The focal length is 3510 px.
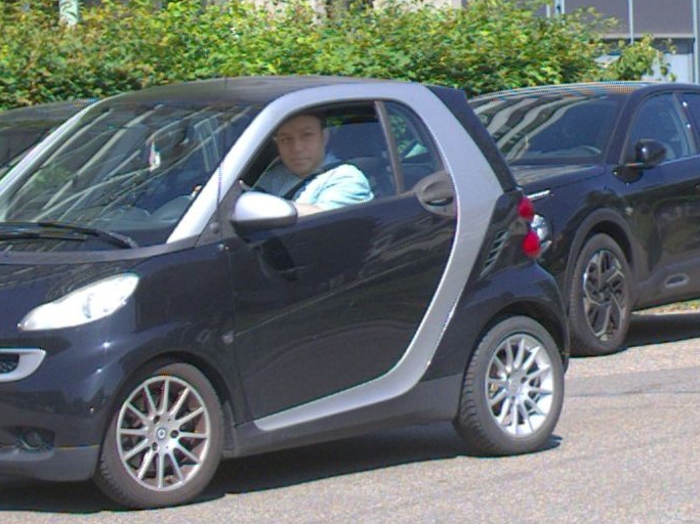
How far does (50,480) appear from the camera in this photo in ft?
42.0

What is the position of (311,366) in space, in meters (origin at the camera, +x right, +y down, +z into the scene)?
(-0.15, 0.39, 13.28)

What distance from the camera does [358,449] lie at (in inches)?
532

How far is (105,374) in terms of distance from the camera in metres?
12.8

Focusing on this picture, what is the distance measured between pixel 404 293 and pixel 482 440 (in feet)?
2.32

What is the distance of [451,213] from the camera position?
13.7 meters

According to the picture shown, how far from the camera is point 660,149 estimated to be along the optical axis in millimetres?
19870

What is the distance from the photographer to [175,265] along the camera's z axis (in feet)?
41.7

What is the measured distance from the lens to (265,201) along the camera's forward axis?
42.5ft

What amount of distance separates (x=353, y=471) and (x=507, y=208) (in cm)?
163

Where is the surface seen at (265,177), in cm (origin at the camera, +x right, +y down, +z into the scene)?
(-32, -31, 1317)

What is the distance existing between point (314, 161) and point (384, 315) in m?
0.68

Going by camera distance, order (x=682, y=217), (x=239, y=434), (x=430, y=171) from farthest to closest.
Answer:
(x=682, y=217) → (x=430, y=171) → (x=239, y=434)

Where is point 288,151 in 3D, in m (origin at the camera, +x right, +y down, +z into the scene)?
(-0.24, -0.42, 13.52)

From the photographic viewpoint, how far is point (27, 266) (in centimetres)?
1287

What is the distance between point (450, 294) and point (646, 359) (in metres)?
3.45

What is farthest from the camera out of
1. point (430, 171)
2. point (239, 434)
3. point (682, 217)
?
point (682, 217)

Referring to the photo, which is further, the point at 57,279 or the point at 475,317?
the point at 475,317

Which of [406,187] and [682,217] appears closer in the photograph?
[406,187]

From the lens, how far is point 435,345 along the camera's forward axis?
13.7m

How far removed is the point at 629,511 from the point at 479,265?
8.40ft

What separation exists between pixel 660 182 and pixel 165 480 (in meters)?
7.51
